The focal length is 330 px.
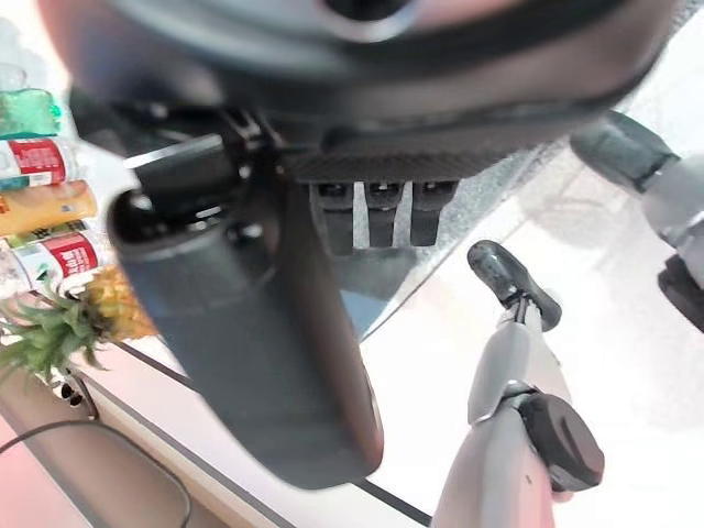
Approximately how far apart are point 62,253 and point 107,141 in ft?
1.73

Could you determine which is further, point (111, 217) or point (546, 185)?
point (546, 185)

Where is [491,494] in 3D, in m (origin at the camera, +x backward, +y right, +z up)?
(-0.218, 0.093, -0.145)

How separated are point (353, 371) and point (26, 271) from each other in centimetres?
54.0

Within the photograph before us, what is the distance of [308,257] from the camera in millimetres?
60

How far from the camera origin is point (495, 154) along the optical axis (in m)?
0.06

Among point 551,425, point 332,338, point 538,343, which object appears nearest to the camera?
point 332,338

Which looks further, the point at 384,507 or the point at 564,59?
the point at 384,507

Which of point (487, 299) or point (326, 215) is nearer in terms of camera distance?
point (326, 215)

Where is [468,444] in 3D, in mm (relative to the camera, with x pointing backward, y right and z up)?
(-272, 97, -140)

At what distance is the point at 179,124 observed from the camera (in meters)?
0.05

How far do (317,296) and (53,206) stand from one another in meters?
0.54

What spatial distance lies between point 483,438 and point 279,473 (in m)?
0.24

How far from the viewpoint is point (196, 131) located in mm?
50

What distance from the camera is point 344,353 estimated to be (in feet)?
0.23

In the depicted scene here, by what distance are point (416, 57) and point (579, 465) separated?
1.024 feet

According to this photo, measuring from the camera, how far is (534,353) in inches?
14.79

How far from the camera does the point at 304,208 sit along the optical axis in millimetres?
64

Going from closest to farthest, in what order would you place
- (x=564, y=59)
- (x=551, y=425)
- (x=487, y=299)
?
(x=564, y=59) → (x=551, y=425) → (x=487, y=299)

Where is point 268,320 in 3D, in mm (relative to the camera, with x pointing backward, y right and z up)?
(-53, -13, -7)

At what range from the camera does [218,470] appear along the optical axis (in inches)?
43.15

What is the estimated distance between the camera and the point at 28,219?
0.42 metres
